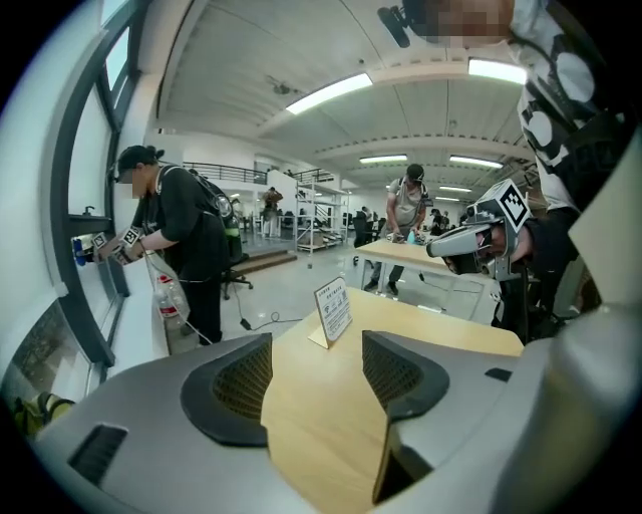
- From where this photo was taken, how far away is the surface at column 258, row 288? Answer in centimetres.
= 198
- How far away from the viewer does the surface at column 343, row 129 sit? Answer in centimetres.
= 246
- Tell me how far into the scene the surface at column 427, row 283 sits, measured from the camera. Answer in centimetres.
= 225
- How far are the surface at column 269, row 126 and the surface at column 408, row 263 from each other? Answer in centimetres.
= 319
